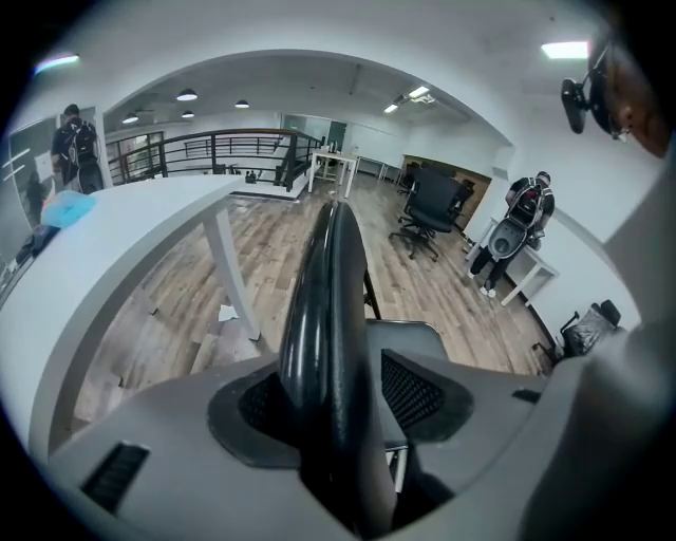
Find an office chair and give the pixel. (428, 206)
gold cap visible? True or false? False.
